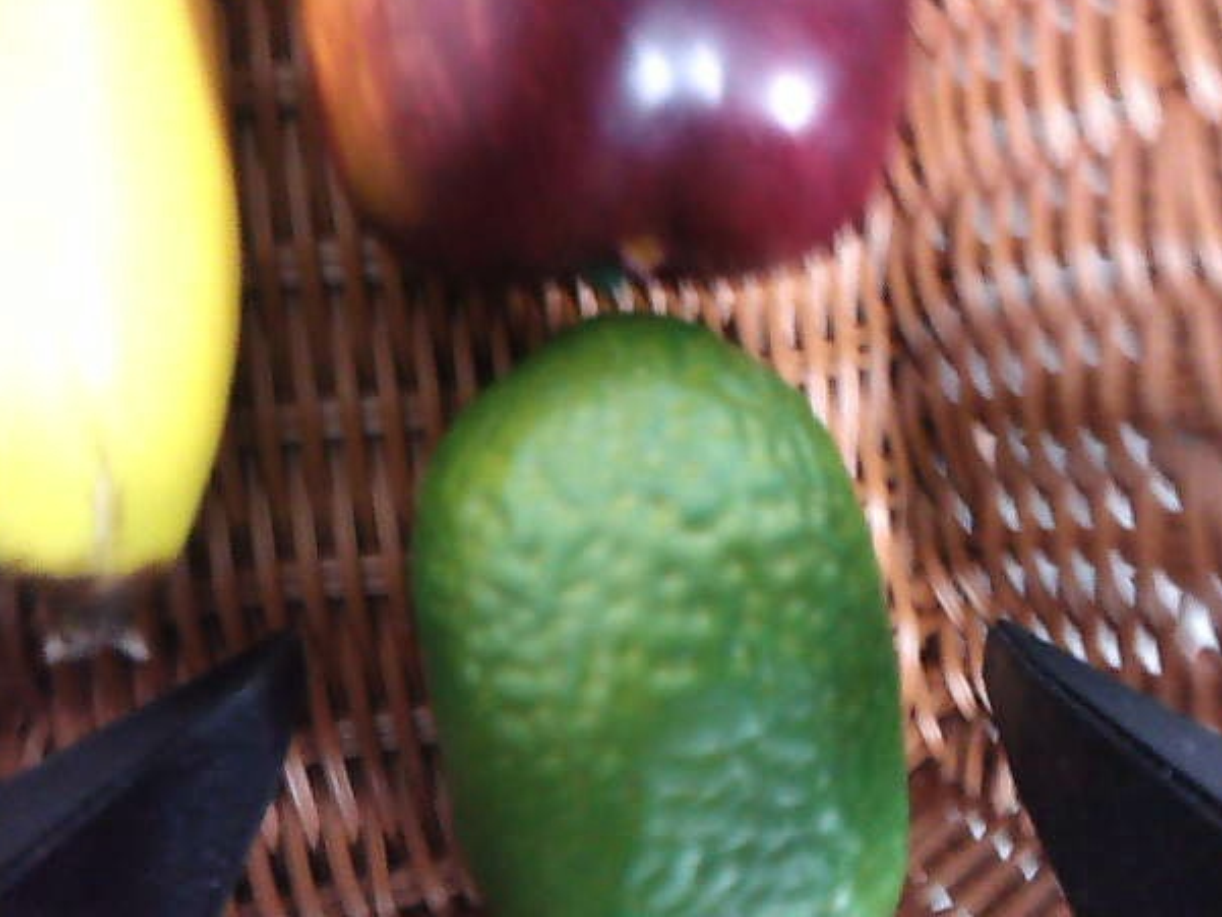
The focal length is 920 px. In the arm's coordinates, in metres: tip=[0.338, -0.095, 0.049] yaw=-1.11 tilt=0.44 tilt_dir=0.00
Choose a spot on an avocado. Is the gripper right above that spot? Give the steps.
Avocado: at (665, 633)
Where the gripper would land: (655, 651)
Offset right in the picture ≈ -0.007 m
Offset up in the picture ≈ 0.009 m
Picture right, in the arm's axes = (cos(yaw), sin(yaw)) = (cos(-1.11), sin(-1.11)) = (0.445, -0.896)
Picture up, in the arm's axes = (-sin(yaw), cos(yaw)) = (0.896, 0.445)
Move = offset right × picture right + offset up × picture up = -0.007 × (0.445, -0.896) + 0.009 × (0.896, 0.445) = (0.005, 0.010) m
Target = tip + move = (0.338, -0.095) + (0.005, 0.010) = (0.343, -0.085) m
Distance to move = √(0.005² + 0.010²) = 0.011 m
Lined up (within 0.02 m)? 0.011 < 0.02, so yes
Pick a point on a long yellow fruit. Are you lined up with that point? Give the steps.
Long yellow fruit: at (96, 247)
Where the gripper would land: (655, 651)
Offset right in the picture ≈ -0.061 m
Offset up in the picture ≈ 0.047 m
Picture right, in the arm's axes = (cos(yaw), sin(yaw)) = (cos(-1.11), sin(-1.11)) = (0.445, -0.896)
Picture up, in the arm's axes = (-sin(yaw), cos(yaw)) = (0.896, 0.445)
Move = offset right × picture right + offset up × picture up = -0.061 × (0.445, -0.896) + 0.047 × (0.896, 0.445) = (0.015, 0.076) m
Target = tip + move = (0.338, -0.095) + (0.015, 0.076) = (0.353, -0.019) m
Distance to move = √(0.015² + 0.076²) = 0.077 m
Lined up (within 0.02 m)? 0.077 ≥ 0.02, so no
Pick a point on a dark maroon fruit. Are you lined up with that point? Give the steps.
Dark maroon fruit: at (611, 92)
Where the gripper would land: (655, 651)
Offset right in the picture ≈ -0.013 m
Offset up in the picture ≈ 0.059 m
Picture right, in the arm's axes = (cos(yaw), sin(yaw)) = (cos(-1.11), sin(-1.11)) = (0.445, -0.896)
Picture up, in the arm's axes = (-sin(yaw), cos(yaw)) = (0.896, 0.445)
Move = offset right × picture right + offset up × picture up = -0.013 × (0.445, -0.896) + 0.059 × (0.896, 0.445) = (0.047, 0.038) m
Target = tip + move = (0.338, -0.095) + (0.047, 0.038) = (0.385, -0.057) m
Distance to move = √(0.047² + 0.038²) = 0.060 m
Lined up (within 0.02 m)? 0.060 ≥ 0.02, so no
